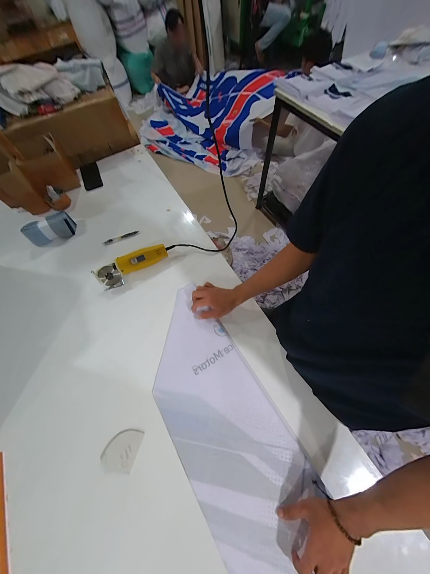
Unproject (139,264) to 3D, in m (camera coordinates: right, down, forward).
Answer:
(-0.249, -0.074, 0.653)

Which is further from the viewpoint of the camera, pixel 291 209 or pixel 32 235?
pixel 291 209

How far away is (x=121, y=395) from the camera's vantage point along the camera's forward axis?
1.762ft

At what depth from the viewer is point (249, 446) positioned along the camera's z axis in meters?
0.468

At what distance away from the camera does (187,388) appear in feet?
1.720

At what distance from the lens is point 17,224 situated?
2.680 feet

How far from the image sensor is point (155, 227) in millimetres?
766

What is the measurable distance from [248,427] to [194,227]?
0.659 m

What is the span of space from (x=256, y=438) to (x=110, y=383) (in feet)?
1.353

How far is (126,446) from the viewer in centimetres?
47.3

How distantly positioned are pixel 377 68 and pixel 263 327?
155.4cm

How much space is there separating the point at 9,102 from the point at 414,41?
2.073m

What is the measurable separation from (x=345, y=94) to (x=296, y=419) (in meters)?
1.443

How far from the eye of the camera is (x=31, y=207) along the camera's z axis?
0.808 metres

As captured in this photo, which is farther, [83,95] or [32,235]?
[83,95]

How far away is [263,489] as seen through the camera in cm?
43.4

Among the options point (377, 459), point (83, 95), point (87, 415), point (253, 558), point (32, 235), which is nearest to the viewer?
point (253, 558)

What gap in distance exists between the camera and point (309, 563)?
1.155ft

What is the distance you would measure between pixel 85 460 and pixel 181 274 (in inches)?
21.02

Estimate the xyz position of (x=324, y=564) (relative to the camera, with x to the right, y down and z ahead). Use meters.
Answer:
(0.194, 0.488, 0.347)

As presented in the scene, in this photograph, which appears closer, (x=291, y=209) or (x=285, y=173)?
(x=285, y=173)

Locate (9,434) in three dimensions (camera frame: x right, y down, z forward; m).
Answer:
(-0.526, 0.377, 0.504)

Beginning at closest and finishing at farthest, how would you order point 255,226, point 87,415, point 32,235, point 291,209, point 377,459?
1. point 87,415
2. point 32,235
3. point 377,459
4. point 291,209
5. point 255,226
